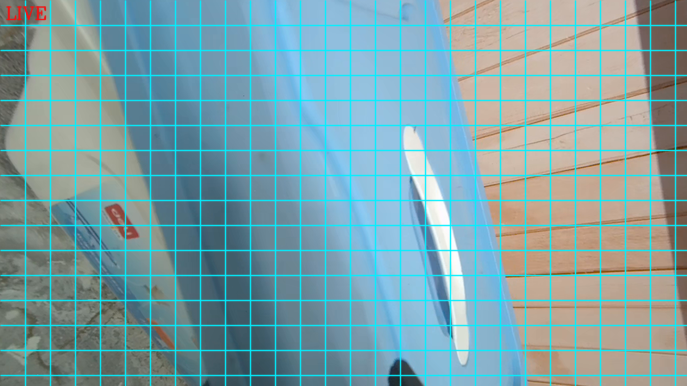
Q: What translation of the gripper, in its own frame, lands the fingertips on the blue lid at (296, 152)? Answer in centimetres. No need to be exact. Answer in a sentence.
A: My fingers reach the blue lid at (296, 152) once I move 0 centimeters left, 5 centimeters up and 3 centimeters forward.
